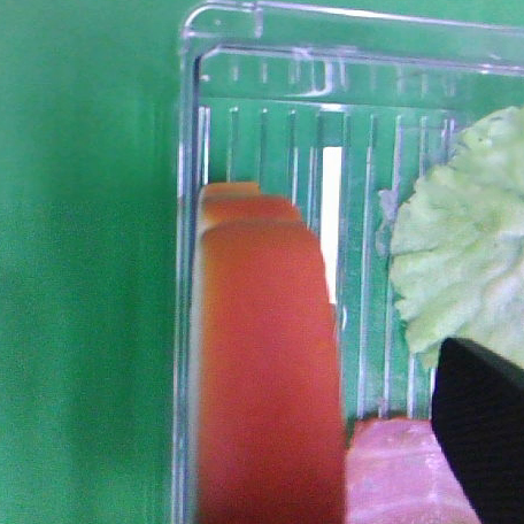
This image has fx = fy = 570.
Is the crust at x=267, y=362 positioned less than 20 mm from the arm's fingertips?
No.
